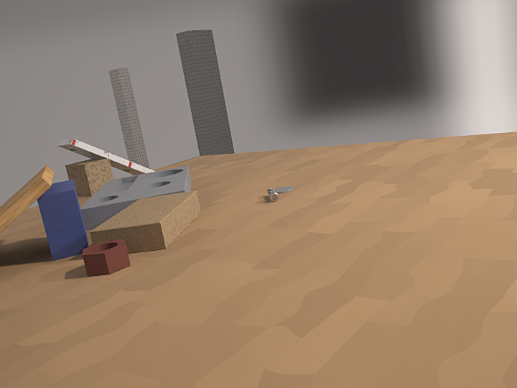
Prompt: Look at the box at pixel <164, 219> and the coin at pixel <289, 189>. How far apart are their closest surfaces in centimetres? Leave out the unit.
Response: 8.3

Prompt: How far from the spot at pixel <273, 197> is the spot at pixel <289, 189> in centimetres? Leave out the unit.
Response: 4.2

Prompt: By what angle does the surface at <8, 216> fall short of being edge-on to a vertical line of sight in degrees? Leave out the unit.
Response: 0

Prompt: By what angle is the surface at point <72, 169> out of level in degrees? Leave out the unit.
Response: 90

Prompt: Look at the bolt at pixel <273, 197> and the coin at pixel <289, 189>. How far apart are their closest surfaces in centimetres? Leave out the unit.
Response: 0.5

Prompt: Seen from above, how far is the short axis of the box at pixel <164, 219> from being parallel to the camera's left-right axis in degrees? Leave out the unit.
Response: 10

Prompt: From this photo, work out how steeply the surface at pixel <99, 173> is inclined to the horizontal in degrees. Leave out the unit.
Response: 90

